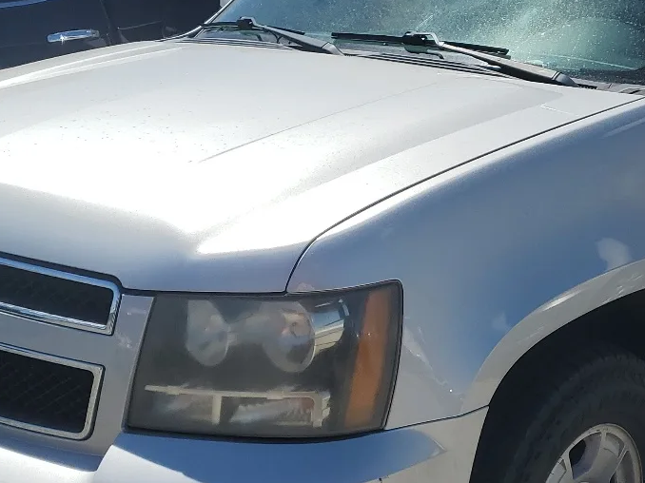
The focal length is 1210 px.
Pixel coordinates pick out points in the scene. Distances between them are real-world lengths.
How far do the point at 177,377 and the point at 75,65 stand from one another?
1.61 m

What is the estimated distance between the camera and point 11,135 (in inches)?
112

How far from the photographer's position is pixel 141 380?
2.30m

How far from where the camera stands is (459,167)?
8.17 feet

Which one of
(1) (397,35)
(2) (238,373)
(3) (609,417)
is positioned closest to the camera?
(2) (238,373)

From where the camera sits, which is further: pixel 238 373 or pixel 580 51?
pixel 580 51

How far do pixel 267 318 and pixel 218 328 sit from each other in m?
0.09

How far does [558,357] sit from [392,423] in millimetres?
545

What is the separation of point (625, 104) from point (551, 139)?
33cm

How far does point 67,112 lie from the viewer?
300cm

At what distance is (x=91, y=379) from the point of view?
2358 millimetres

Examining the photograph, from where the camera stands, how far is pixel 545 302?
8.12 feet

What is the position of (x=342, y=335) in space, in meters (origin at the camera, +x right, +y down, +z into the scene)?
(0.04, 0.17, 2.26)

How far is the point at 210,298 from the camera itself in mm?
2271

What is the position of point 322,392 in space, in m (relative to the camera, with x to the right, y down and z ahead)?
(0.00, 0.28, 2.26)

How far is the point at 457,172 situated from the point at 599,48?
0.92 m

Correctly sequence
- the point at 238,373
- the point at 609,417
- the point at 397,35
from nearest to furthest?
the point at 238,373 → the point at 609,417 → the point at 397,35

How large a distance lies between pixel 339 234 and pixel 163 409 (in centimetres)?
47

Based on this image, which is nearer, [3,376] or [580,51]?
[3,376]

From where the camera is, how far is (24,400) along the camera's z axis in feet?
8.14

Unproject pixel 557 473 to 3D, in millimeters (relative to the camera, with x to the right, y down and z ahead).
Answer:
(530, 527, 2692)

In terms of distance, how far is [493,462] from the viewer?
248 centimetres

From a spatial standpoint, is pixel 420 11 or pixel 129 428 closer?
pixel 129 428
